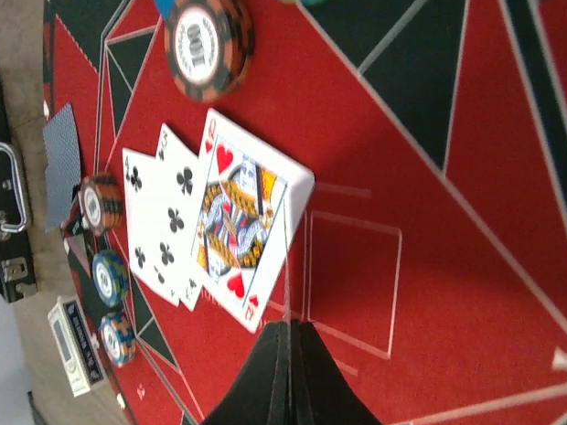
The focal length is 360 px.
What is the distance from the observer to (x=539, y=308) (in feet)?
0.291

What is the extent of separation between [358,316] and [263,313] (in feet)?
0.164

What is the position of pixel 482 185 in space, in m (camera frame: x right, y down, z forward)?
(0.052, -0.007, 0.092)

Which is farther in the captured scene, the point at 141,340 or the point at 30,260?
the point at 30,260

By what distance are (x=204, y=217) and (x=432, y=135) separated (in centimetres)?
11.2

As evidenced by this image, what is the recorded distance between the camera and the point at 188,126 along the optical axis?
0.173 m

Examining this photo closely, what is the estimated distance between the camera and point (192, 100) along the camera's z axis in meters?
0.168

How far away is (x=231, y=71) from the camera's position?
130 mm

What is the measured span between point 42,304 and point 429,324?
0.512 m

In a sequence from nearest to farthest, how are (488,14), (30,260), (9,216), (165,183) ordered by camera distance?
(488,14) → (165,183) → (9,216) → (30,260)

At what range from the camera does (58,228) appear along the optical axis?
0.354m

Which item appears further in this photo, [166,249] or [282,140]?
[166,249]

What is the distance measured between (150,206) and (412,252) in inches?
6.14

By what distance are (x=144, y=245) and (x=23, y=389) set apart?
699 millimetres

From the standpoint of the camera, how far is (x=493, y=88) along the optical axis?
3.42 inches

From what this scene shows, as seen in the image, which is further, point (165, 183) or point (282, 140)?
point (165, 183)

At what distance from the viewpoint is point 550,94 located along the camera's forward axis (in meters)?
0.080

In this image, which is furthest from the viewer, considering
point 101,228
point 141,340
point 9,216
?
point 9,216

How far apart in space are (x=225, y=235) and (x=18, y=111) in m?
0.351

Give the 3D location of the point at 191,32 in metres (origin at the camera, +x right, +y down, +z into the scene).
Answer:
(-0.035, -0.069, 0.135)

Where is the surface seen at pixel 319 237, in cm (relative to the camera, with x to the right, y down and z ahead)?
(1.3, 0.9, 13.1)

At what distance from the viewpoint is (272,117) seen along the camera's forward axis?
0.136m

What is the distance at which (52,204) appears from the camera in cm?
32.2
